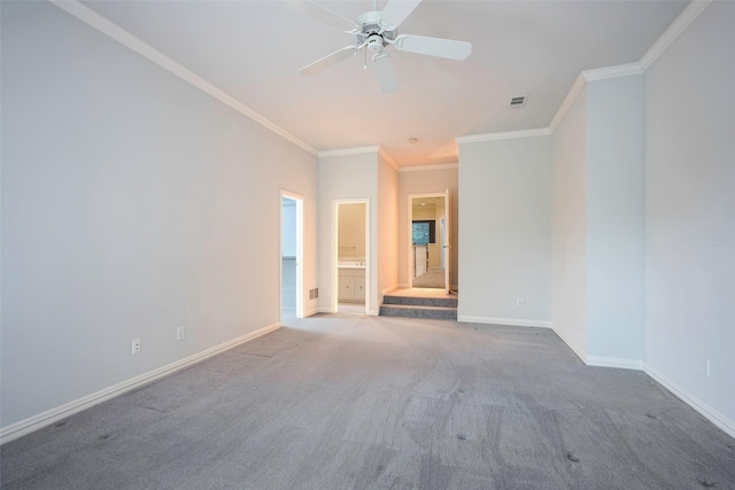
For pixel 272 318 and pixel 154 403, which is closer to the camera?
pixel 154 403

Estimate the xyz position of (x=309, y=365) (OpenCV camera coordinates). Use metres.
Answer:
(-0.59, 1.23, 3.14)

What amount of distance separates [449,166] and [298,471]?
6105 millimetres

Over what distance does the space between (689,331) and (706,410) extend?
0.54m

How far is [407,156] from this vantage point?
602cm

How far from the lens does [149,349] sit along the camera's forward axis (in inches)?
107

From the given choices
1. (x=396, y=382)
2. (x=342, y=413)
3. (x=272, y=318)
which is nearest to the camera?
(x=342, y=413)

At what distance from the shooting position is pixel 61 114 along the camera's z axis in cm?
213

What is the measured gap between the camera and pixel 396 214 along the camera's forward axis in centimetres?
678

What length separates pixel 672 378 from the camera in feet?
8.28

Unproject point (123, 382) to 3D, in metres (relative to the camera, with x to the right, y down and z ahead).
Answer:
(-1.99, 1.12, 2.51)

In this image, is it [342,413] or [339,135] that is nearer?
[342,413]

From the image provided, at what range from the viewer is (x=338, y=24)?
75.5 inches

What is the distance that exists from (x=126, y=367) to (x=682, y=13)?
202 inches

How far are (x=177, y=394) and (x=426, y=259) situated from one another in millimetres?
9513

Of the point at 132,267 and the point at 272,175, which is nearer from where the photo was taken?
the point at 132,267

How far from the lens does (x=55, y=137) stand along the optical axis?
2105 millimetres

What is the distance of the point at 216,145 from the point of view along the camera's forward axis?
3.46m

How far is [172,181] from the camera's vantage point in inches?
116

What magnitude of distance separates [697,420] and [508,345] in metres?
1.75

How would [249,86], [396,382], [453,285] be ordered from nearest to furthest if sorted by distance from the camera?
[396,382] < [249,86] < [453,285]

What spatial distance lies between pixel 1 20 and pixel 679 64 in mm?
4716

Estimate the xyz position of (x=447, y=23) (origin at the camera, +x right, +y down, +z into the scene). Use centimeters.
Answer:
(63, -175, 242)
